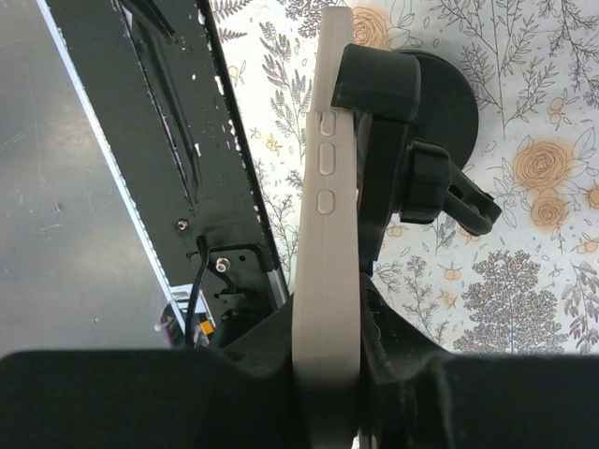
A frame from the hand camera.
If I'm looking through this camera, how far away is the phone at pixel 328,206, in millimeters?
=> 86
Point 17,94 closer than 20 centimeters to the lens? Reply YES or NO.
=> NO.
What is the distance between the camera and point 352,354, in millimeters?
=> 71
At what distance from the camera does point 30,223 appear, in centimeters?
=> 43.7
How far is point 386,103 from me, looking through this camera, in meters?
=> 0.103
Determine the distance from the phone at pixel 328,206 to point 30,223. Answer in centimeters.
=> 44.8
